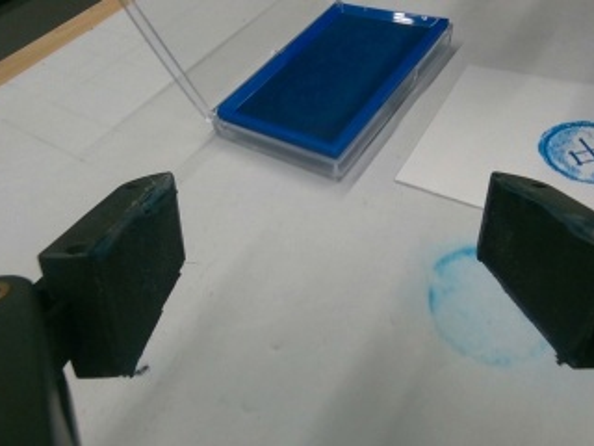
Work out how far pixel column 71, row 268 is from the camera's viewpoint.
6.9 cm
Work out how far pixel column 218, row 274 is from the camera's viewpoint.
18.1 cm
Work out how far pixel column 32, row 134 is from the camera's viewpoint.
27.9 cm
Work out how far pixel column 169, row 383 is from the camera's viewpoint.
15.4 cm
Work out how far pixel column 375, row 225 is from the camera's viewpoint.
18.1 cm
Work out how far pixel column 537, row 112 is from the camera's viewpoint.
20.6 cm
